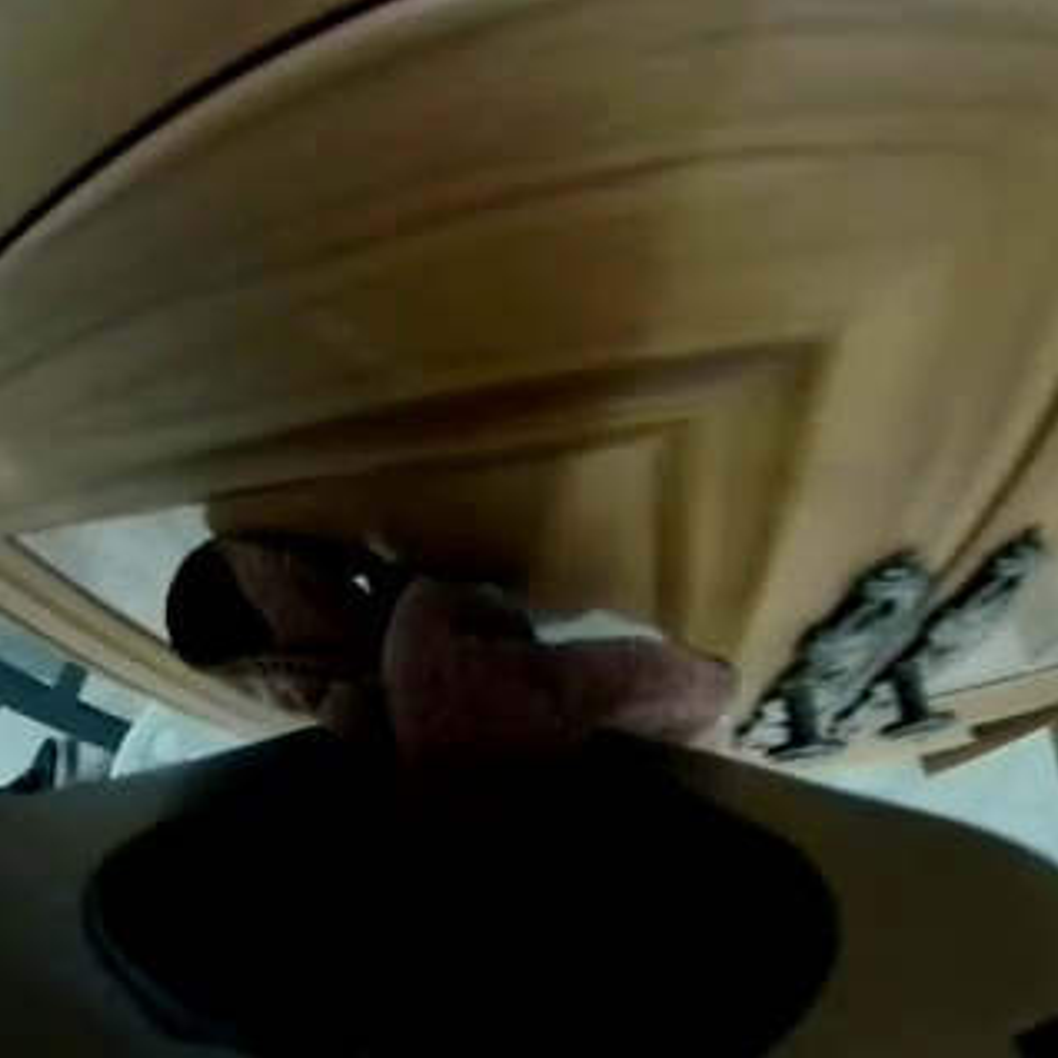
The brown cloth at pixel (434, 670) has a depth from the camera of 0.093 m.
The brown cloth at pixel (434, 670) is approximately 0.037 m in width.
